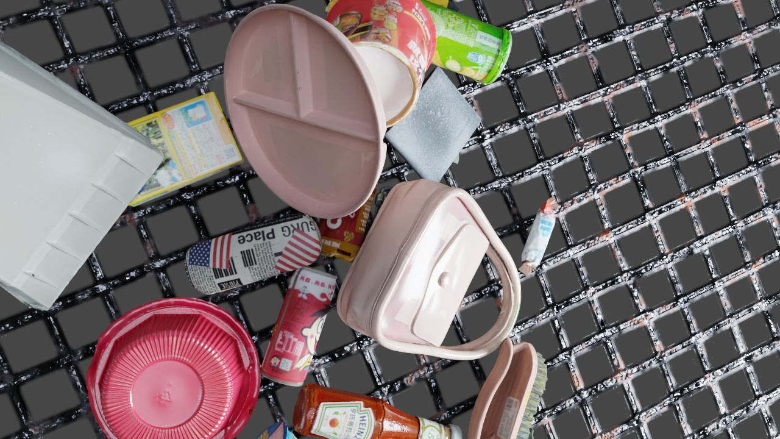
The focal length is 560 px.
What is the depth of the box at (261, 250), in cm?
64.4
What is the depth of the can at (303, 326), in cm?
65.6
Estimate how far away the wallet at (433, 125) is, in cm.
69.0
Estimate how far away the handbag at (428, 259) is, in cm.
67.0
